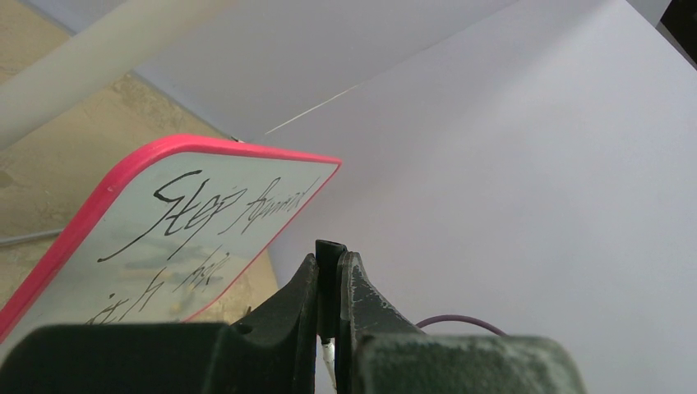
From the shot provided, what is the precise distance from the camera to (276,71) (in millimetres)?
769

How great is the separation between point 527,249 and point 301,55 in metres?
0.610

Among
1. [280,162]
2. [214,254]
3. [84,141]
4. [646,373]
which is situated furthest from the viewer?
[646,373]

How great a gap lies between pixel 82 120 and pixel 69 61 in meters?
0.349

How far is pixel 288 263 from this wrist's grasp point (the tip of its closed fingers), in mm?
710

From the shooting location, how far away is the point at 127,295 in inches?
8.64

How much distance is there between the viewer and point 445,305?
70.4cm

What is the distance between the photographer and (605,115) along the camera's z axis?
70.2 centimetres

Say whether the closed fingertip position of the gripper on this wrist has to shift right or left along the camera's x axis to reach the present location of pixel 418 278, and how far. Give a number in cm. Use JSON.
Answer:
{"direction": "right", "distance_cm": 14.2}

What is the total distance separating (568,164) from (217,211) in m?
0.704

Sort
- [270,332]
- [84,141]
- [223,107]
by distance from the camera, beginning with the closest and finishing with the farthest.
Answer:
[270,332] → [84,141] → [223,107]

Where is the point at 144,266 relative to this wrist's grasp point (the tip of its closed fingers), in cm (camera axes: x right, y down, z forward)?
(-11.5, 1.5, 5.8)

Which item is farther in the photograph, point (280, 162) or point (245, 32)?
point (245, 32)

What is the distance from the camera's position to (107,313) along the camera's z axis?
217 mm

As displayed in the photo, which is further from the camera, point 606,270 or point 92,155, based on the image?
point 606,270

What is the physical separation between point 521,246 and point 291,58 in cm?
60.9

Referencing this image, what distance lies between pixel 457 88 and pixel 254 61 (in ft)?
1.491

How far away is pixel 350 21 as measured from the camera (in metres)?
0.721

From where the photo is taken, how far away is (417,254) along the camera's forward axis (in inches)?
29.41

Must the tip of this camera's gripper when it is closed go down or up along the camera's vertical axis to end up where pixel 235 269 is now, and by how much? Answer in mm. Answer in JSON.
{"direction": "down", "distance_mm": 61}

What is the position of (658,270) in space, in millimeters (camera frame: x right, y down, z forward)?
(534, 123, 611)

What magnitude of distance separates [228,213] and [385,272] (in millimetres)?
551

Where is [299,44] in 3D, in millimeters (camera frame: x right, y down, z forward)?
(-112, -321, 725)

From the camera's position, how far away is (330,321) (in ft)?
0.397

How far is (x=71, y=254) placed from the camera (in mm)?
139

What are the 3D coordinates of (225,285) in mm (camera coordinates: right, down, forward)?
(-168, 111, 459)

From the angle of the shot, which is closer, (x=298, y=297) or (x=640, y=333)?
(x=298, y=297)
